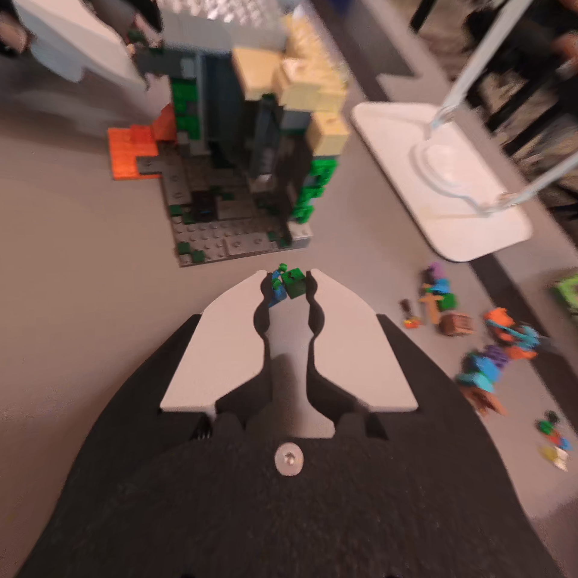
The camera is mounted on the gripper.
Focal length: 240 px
1. how far is the point at <286, 275> from the point at <309, 179> in real life
[cm] A rough figure will do.
~6 centimetres
2. 24 centimetres: is the point at <70, 253> farther than that from the camera? (yes/no)
no
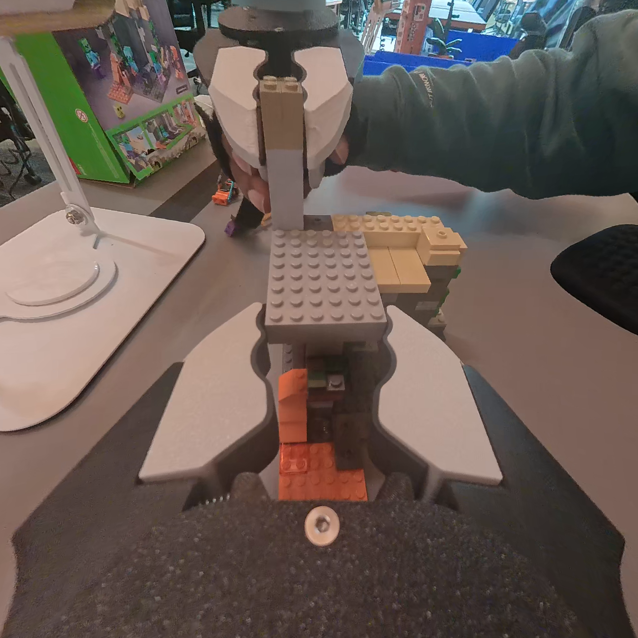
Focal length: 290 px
3. how far is the point at <76, 126> from the point at <199, 0> in real life
[cm] A rough figure will do.
~322 centimetres
4. 20 centimetres: is the point at <369, 375> farther than that from the camera? (yes/no)
no
